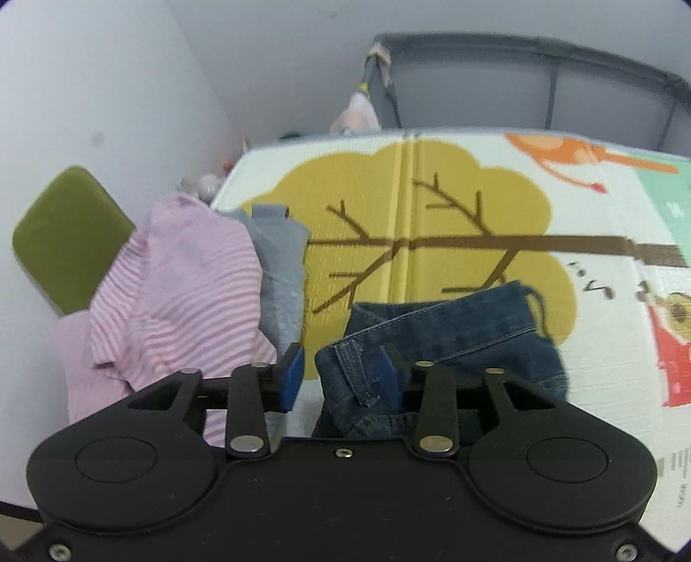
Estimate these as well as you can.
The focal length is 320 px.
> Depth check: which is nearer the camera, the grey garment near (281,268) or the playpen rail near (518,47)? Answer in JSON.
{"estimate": "grey garment"}
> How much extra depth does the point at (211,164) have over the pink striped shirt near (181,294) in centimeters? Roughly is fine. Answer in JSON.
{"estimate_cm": 130}
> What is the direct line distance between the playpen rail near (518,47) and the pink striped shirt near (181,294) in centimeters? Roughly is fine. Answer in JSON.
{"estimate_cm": 144}
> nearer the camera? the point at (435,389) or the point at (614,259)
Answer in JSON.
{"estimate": "point at (435,389)"}
